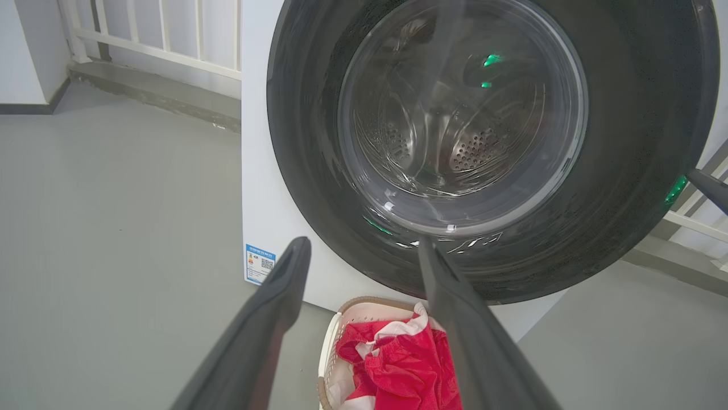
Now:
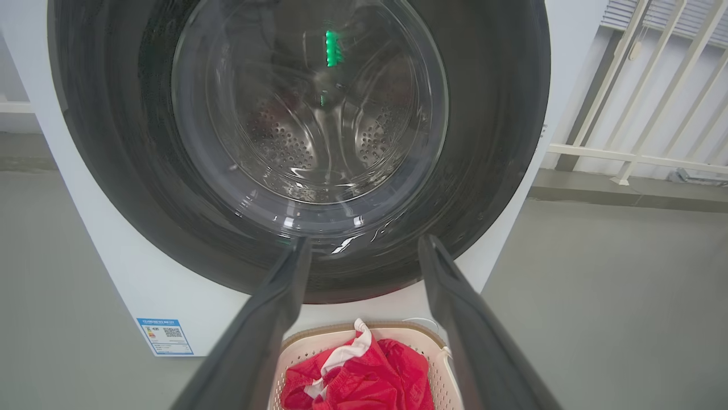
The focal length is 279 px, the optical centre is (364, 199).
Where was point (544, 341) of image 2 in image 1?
[588, 394]
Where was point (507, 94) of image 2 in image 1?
[628, 139]
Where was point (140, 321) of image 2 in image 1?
[247, 247]
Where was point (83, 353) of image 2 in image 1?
[190, 259]
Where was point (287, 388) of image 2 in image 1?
[344, 339]
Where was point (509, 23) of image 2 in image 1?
[648, 79]
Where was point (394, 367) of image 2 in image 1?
[439, 356]
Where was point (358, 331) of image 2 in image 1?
[416, 313]
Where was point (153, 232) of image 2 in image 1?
[294, 178]
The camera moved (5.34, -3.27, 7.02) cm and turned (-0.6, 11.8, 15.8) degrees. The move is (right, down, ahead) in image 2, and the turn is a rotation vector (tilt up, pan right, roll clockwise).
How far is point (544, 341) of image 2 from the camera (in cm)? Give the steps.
Same point in image 1: (588, 394)
Lens distortion: too large to triangulate
Depth by eye ~ 63.7 cm
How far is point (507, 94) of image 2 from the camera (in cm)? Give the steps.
Same point in image 1: (628, 139)
Lens distortion: too large to triangulate
Depth by eye ~ 28.0 cm
